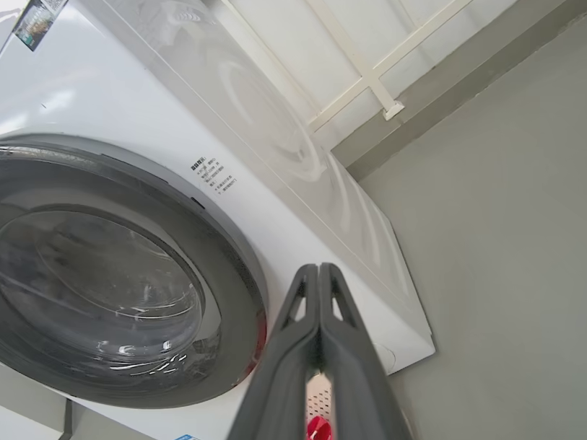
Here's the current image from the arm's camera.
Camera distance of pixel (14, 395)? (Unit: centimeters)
Somewhere near 157.3 cm.
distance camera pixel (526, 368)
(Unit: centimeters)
About 46.0 cm from the camera.
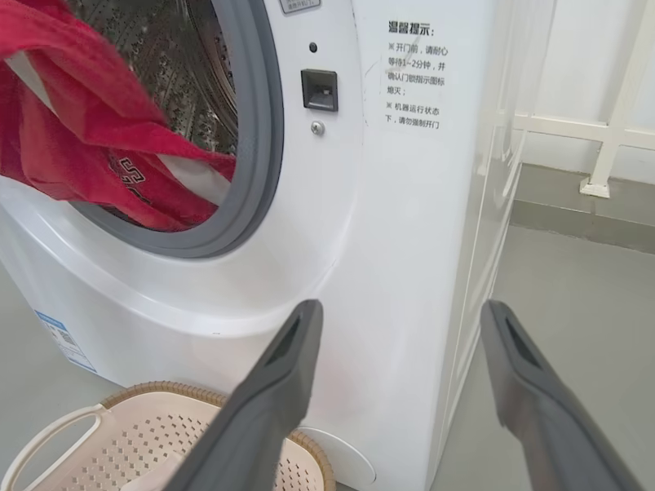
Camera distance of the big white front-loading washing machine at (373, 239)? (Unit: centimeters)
Somewhere near 24.4 cm.
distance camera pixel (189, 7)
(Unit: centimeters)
About 60.0 cm from the camera.
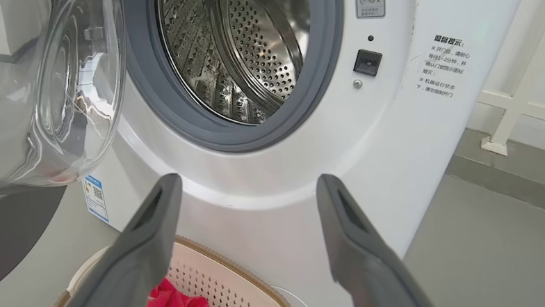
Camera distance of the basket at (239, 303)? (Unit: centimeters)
Somewhere near 50.4 cm.
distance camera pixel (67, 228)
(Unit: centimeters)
About 68.0 cm from the camera.
